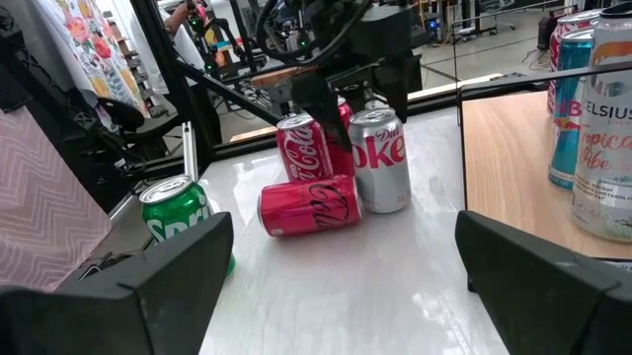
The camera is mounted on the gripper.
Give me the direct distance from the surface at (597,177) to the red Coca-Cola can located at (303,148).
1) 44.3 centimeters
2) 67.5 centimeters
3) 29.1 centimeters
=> 3
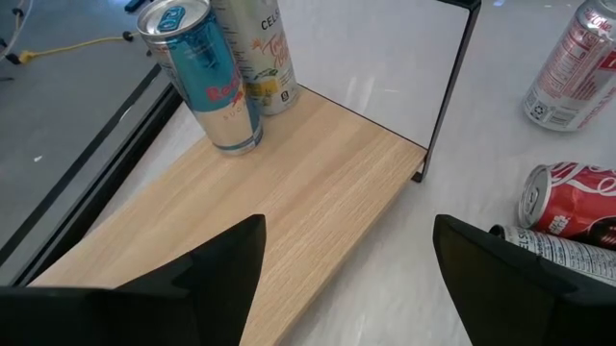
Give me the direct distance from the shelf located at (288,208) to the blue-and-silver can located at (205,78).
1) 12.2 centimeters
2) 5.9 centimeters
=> 1
